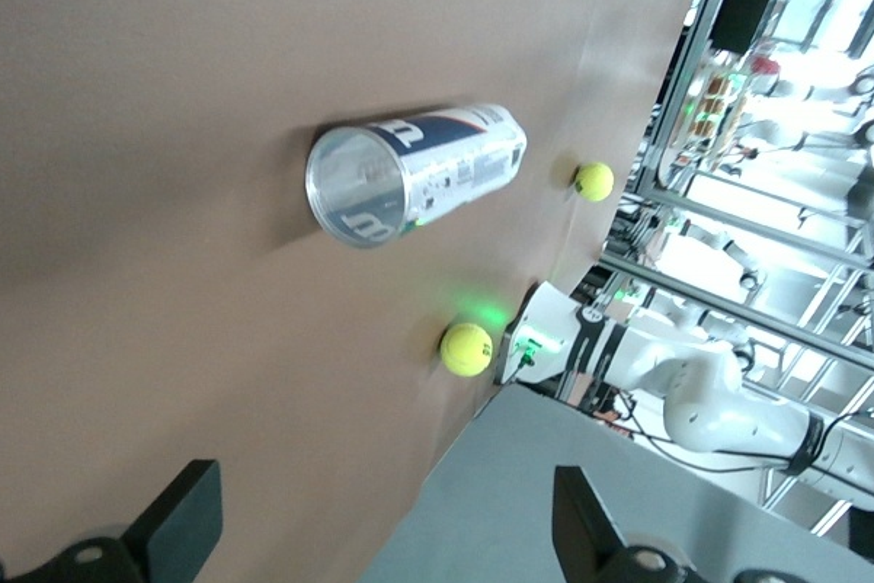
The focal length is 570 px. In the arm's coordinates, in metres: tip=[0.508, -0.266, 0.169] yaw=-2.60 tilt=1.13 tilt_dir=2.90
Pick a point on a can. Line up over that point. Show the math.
Can: pixel (381, 179)
Spot straight below the gripper: (44, 276)
Gap right in the picture ≈ 0.172 m
Gap up in the picture ≈ -0.036 m (measured in the arm's xy plane; from this camera angle, the point appears above the landing spot)
Picture right, in the arm's axes = (cos(yaw), sin(yaw)) = (cos(-2.60), sin(-2.60)) = (-0.857, -0.516)
Picture up, in the arm's axes = (-sin(yaw), cos(yaw)) = (0.516, -0.857)
Move = gap right × picture right + gap up × picture up = 0.172 × (-0.857, -0.516) + (-0.036) × (0.516, -0.857) = (-0.166, -0.058) m
Goal = tip + move = (0.508, -0.266) + (-0.166, -0.058) = (0.342, -0.324) m
Length of the move = √((-0.166)² + (-0.058)²) = 0.176 m
Already lined up (within 0.02 m)? 0.176 ≥ 0.02, so no
